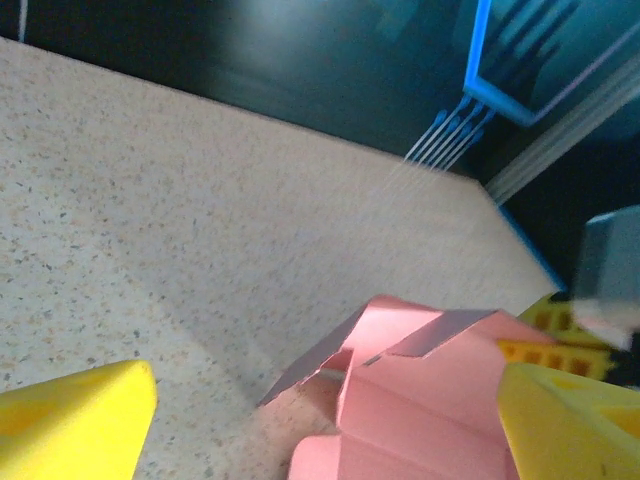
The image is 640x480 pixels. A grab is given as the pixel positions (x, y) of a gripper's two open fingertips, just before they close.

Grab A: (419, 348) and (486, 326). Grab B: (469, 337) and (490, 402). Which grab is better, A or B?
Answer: B

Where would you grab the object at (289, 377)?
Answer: [[457, 292], [503, 383]]

